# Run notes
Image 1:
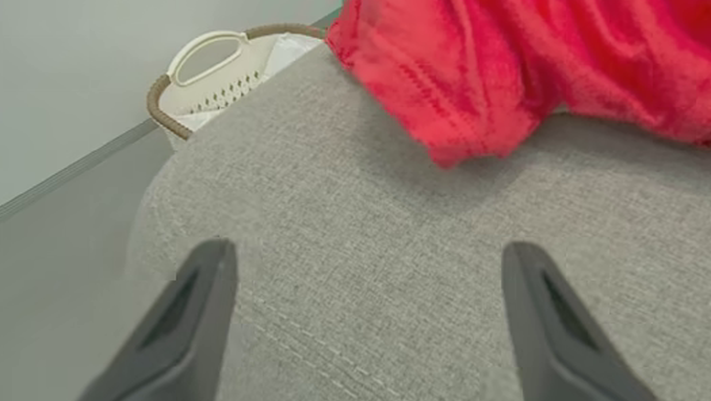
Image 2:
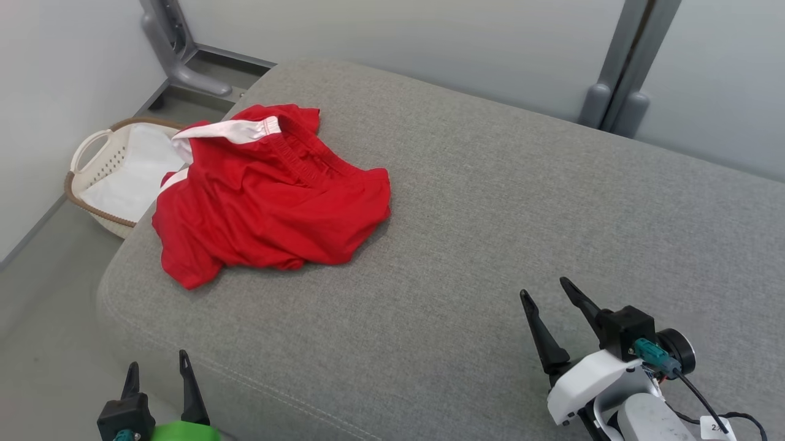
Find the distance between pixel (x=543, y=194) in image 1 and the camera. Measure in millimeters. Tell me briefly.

Around 230 mm.

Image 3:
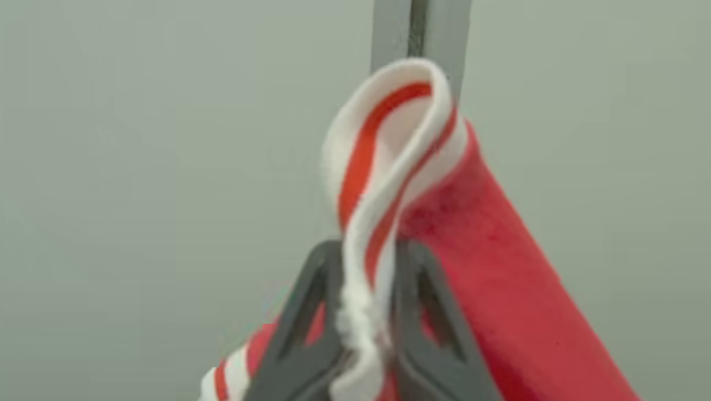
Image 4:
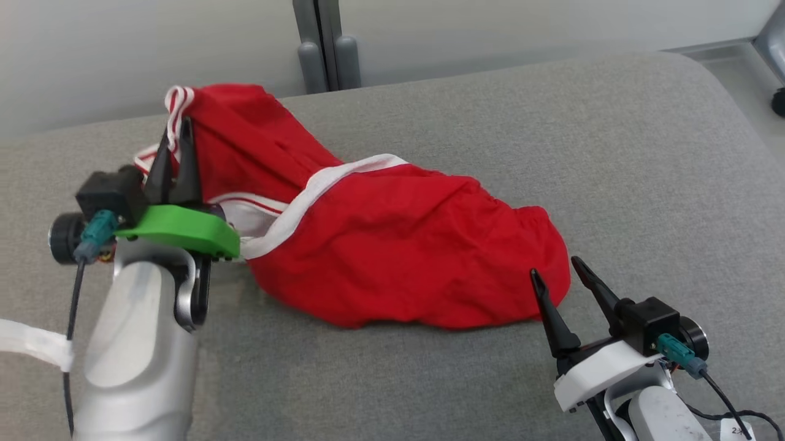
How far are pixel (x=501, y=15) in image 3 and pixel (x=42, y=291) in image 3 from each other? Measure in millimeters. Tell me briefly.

Best guess: 467 mm.

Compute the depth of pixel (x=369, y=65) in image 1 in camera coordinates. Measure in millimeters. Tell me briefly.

About 227 mm from the camera.

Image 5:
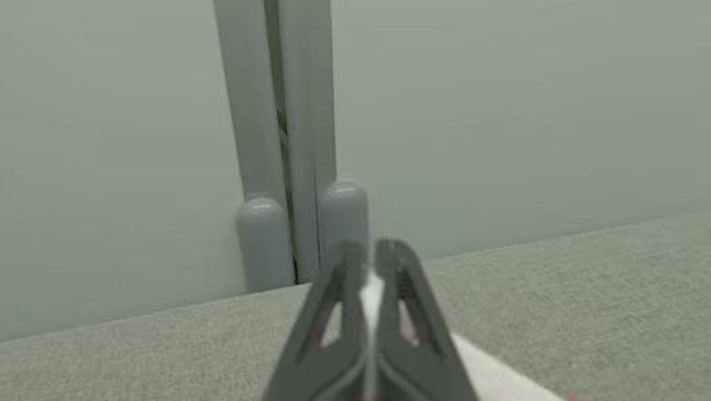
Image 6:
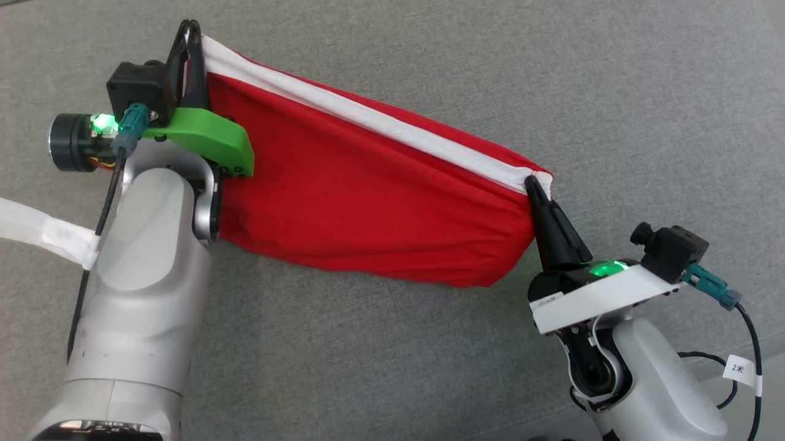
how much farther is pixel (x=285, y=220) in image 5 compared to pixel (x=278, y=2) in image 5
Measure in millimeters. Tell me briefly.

89 mm, approximately.

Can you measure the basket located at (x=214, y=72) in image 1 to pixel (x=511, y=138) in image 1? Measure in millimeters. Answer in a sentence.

I get 599 mm.

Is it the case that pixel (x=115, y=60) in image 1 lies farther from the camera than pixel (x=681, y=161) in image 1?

yes

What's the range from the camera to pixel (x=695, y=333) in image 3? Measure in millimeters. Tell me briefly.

708 mm, roughly.

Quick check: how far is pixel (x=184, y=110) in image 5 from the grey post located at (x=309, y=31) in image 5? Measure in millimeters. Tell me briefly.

104 mm

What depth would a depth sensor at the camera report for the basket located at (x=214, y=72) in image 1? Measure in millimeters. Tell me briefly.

770 mm from the camera.

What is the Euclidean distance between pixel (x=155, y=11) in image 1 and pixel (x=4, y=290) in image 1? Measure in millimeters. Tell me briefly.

Estimated: 341 mm.

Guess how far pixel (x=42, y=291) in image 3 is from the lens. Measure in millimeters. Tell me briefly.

Around 580 mm.

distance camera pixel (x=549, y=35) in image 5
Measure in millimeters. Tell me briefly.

Roughly 515 mm from the viewpoint.

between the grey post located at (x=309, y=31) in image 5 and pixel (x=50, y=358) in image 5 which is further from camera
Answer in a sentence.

That's the grey post located at (x=309, y=31) in image 5.

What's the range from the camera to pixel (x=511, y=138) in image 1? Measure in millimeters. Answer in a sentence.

I'd say 225 mm.

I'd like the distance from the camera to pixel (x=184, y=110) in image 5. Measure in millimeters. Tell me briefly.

Close to 471 mm.

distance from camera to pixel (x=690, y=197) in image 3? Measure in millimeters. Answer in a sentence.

I'd say 653 mm.

